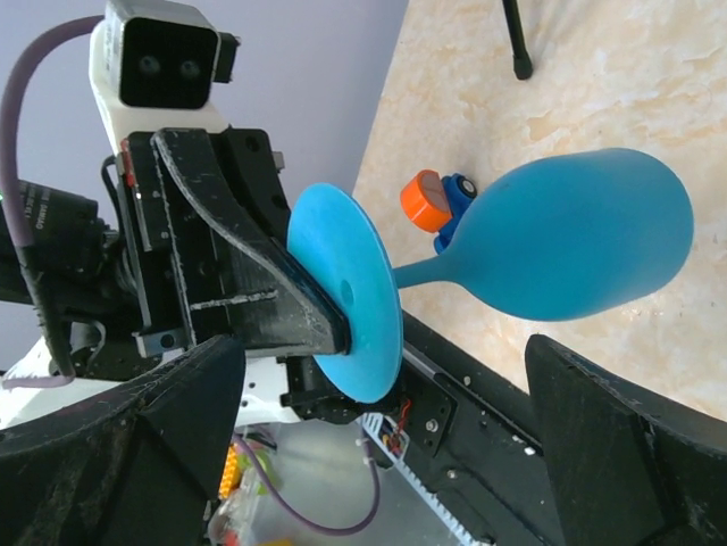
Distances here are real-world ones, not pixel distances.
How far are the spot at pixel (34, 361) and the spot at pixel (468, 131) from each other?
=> 18.6 inches
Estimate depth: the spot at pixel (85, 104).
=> 24.5 inches
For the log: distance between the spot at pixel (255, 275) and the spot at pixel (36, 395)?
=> 11.4 inches
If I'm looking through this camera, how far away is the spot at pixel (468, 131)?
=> 22.3 inches
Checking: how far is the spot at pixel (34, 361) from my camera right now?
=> 15.0 inches
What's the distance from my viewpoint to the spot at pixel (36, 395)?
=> 14.8 inches
